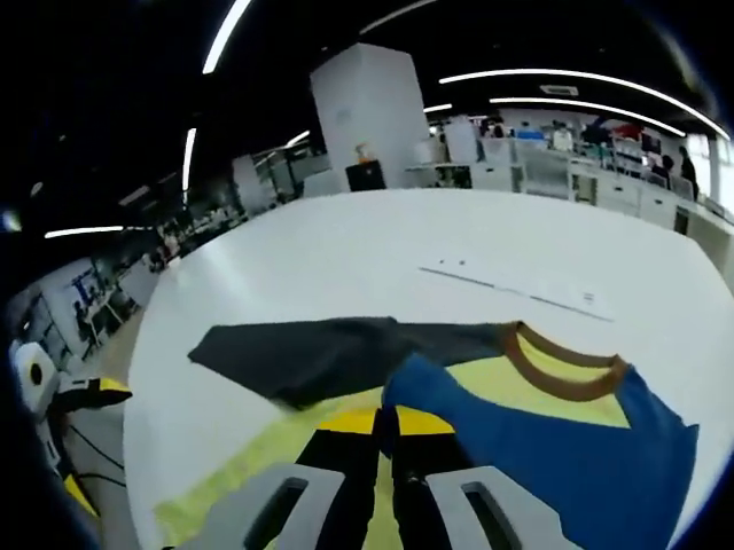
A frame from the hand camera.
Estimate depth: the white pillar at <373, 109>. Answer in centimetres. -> 220.6
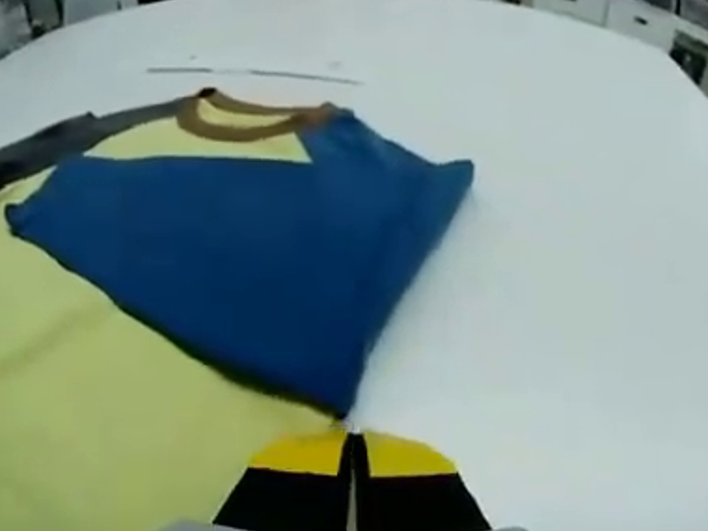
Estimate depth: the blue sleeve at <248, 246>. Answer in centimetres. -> 17.7
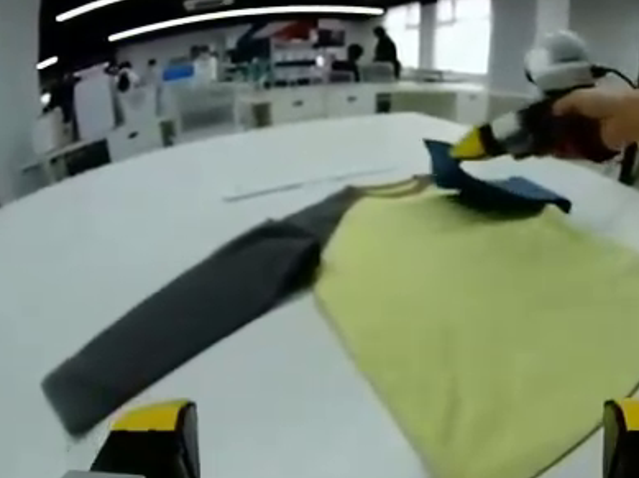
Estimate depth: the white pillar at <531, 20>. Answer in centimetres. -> 294.8
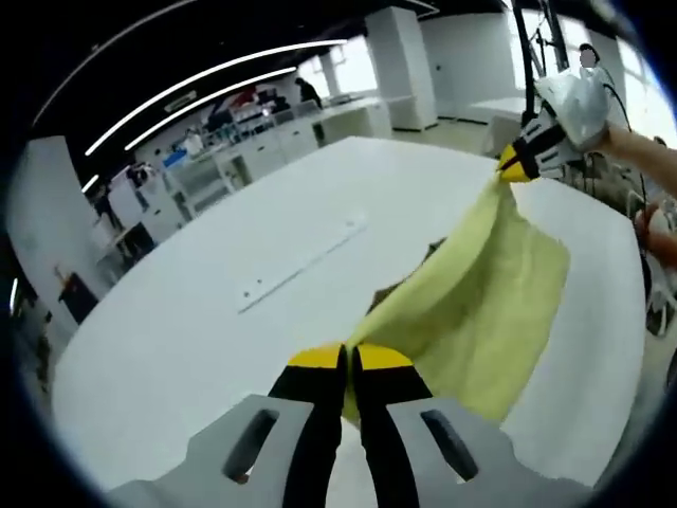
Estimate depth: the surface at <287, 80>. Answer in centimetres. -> 492.2
